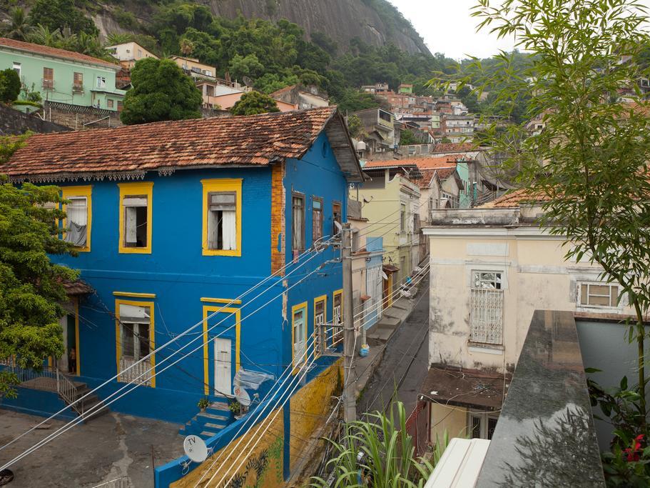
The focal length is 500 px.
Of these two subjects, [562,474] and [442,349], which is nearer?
[562,474]

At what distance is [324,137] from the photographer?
15.5 meters

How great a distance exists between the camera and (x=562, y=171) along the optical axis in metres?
3.59

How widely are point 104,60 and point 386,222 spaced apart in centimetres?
3475

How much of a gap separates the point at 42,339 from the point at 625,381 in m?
8.90

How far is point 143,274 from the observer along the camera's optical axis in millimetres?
13817

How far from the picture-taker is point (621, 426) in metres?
3.20

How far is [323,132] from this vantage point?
1526 centimetres

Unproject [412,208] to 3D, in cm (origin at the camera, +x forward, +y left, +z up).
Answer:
(3048, -533, 214)

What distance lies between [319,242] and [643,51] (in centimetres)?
1167

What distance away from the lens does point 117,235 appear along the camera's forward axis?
46.3 ft

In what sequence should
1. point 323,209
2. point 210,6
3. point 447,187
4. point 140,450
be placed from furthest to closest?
point 210,6 → point 447,187 → point 323,209 → point 140,450

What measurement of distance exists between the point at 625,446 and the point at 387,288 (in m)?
24.3

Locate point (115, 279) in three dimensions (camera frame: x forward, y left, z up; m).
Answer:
(14.13, 5.94, -1.01)

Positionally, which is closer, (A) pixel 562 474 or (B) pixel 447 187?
(A) pixel 562 474

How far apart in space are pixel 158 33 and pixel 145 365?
61.9 metres

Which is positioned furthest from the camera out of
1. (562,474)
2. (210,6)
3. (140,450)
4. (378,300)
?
(210,6)

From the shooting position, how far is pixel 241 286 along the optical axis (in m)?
12.7

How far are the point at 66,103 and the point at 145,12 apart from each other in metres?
32.5

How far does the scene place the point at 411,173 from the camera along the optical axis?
103ft

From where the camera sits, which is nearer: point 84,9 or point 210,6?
point 84,9

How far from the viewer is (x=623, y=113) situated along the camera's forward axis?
388 centimetres

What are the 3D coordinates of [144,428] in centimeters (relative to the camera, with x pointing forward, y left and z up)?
(1301, 471, -480)
